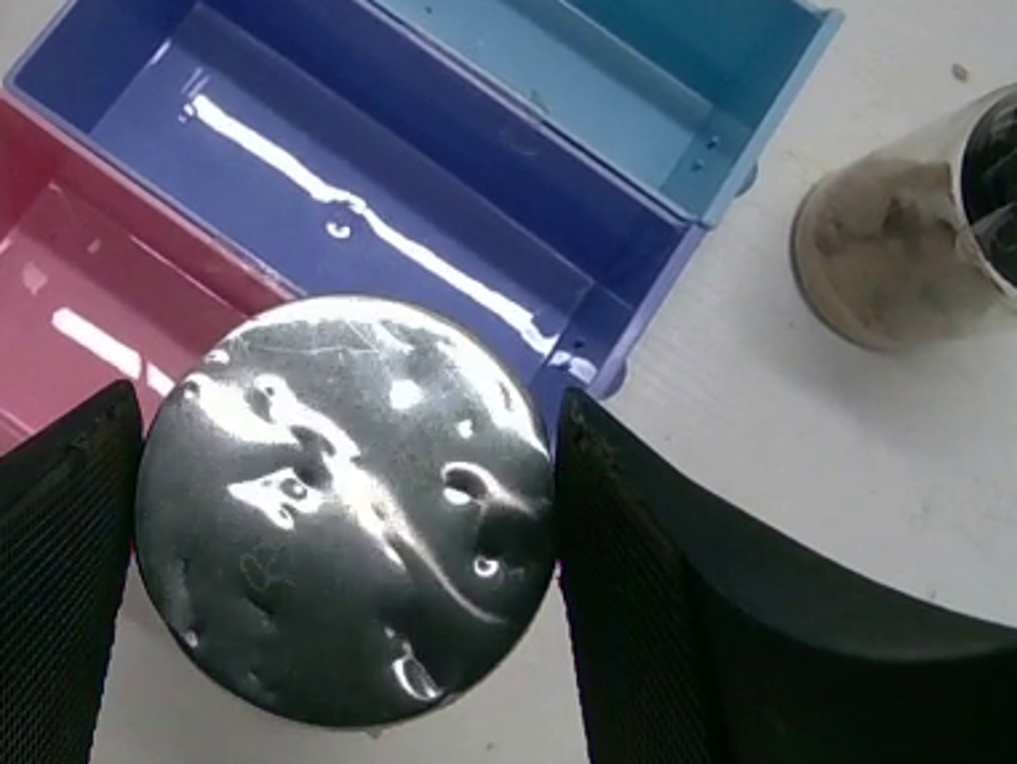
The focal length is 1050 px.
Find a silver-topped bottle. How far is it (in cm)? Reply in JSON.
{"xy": [345, 535], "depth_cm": 13.4}
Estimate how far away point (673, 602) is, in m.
0.086
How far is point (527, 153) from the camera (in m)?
0.288
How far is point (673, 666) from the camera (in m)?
0.086
